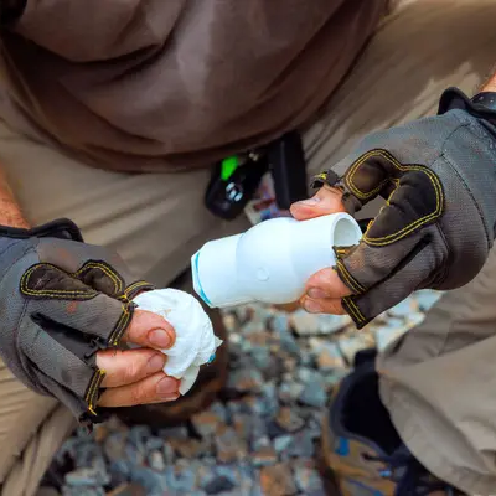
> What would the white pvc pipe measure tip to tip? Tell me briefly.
I'd guess 10.4 cm.
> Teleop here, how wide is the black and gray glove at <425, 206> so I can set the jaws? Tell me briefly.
Close to 9.6 cm.
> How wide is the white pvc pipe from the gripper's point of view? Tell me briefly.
Looks like 4.9 cm.
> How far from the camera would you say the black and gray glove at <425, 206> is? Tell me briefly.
I'd estimate 68.6 cm.
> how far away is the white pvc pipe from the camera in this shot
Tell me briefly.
70.3 cm.
